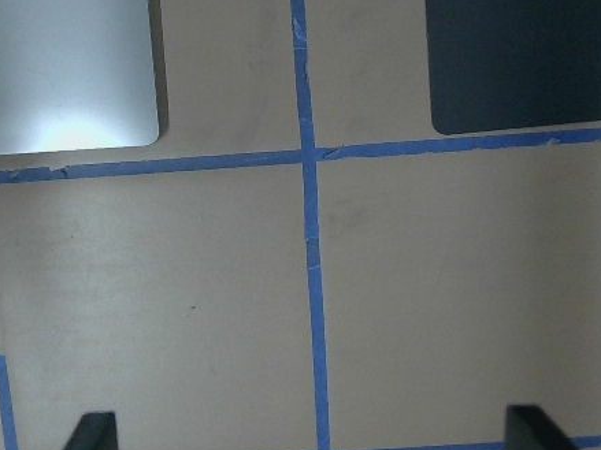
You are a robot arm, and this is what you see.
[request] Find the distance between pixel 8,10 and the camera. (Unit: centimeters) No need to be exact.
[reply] 42 centimeters
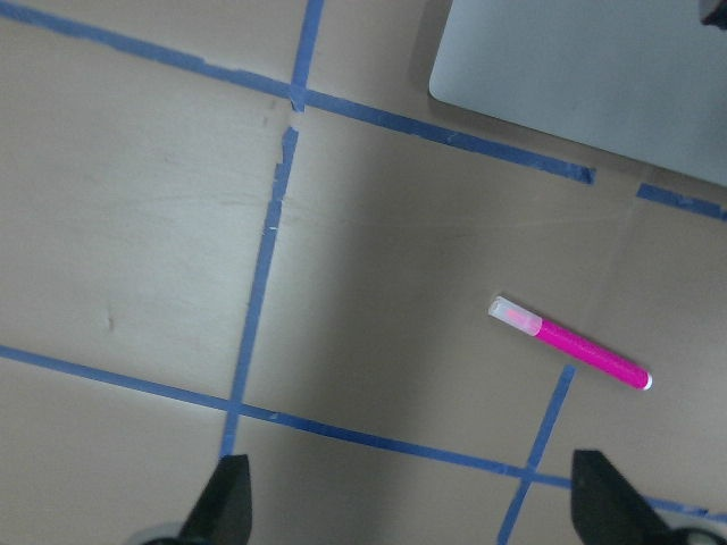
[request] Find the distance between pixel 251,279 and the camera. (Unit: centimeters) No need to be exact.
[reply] 40 centimeters
